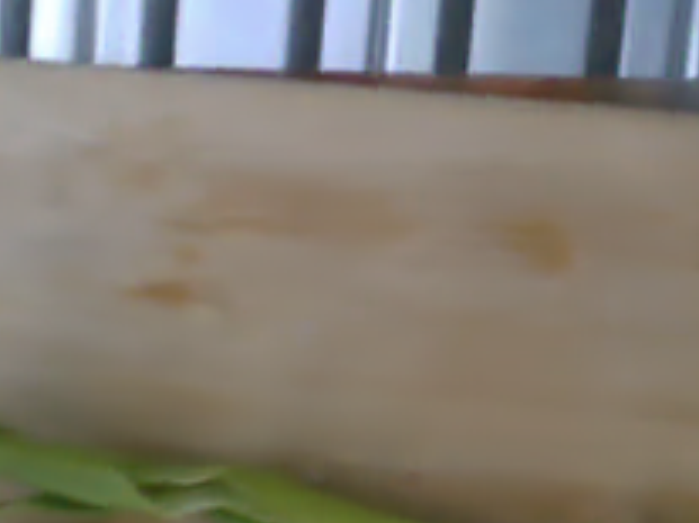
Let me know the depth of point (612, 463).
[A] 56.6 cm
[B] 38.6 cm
B
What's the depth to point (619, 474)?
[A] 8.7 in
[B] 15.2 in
B
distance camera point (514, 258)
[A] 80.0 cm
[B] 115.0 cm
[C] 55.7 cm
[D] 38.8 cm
D
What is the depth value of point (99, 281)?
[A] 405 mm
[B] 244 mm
A
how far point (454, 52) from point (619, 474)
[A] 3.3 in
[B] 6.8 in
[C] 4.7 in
C
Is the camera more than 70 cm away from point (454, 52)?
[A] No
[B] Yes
A
